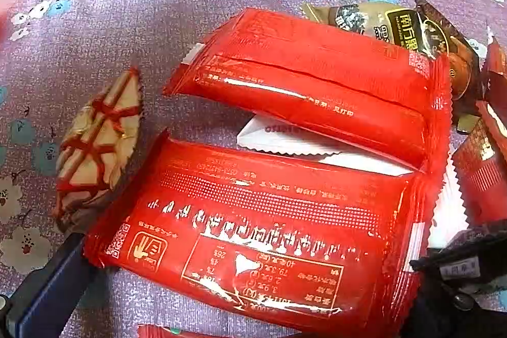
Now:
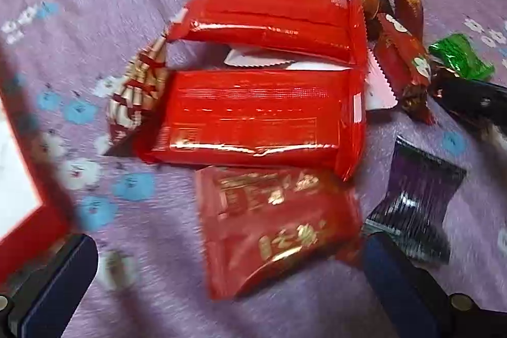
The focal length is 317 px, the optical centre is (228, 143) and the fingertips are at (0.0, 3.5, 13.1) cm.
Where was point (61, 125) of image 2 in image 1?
[26, 172]
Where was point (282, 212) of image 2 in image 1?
out of view
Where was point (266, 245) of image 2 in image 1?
out of view
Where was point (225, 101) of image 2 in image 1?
[216, 203]
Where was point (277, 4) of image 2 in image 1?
[332, 61]
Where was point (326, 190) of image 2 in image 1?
out of view
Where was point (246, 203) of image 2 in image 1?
out of view
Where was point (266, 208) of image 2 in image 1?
out of view
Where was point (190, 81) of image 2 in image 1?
[178, 157]
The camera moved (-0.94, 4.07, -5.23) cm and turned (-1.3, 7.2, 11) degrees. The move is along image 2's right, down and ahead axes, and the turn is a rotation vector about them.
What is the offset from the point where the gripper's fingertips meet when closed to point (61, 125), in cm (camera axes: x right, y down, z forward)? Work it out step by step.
Same point in image 1: (26, 172)
Lens distortion: too large to triangulate
Estimated depth ~ 16.8 cm
Right of the camera ~ -9.8 cm
Down from the camera ~ -1.1 cm
Offset = (right, down, depth) - fingertips = (-9.8, -1.1, 16.8) - (0.0, 3.5, 13.1) = (-9.8, -4.6, 3.7) cm
Is that point where the fingertips would close? no
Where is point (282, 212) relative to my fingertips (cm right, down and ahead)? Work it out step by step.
Same point in image 1: out of view, so can't triangulate
Estimated depth ~ 11.9 cm
Right of the camera = (x - centre x) * depth / focal length = (282 - 228) * 11.9 / 317 = 2.0 cm
Down from the camera = (y - centre y) * depth / focal length = (212 - 143) * 11.9 / 317 = 2.6 cm
Offset = (right, down, depth) - fingertips = (2.0, 2.6, 11.9) - (0.0, 3.5, 13.1) = (2.0, -0.9, -1.2) cm
Is that point where the fingertips would close? maybe
